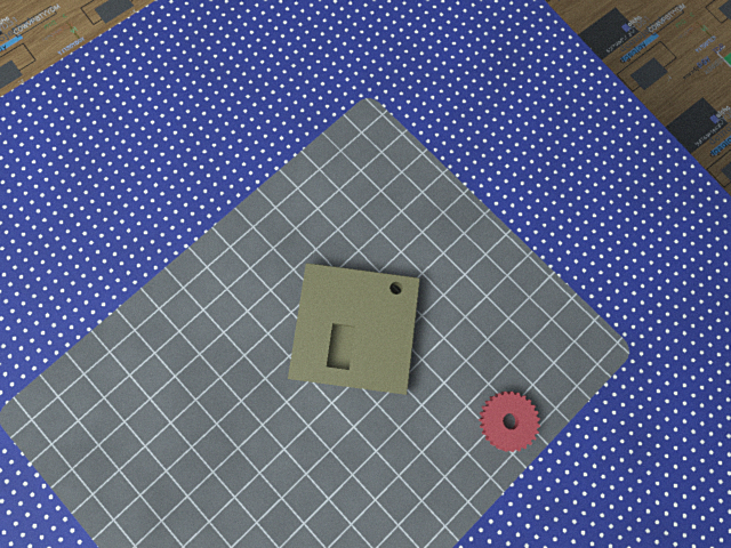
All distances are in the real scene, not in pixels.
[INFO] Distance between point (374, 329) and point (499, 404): 10.8 centimeters
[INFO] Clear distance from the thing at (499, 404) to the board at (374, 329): 5.7 centimeters
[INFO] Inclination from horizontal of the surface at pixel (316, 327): 0 degrees
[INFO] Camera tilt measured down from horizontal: 78 degrees
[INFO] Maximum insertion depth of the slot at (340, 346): 0.8 centimeters
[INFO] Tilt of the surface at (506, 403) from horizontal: 0 degrees
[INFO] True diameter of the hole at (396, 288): 1.0 centimeters
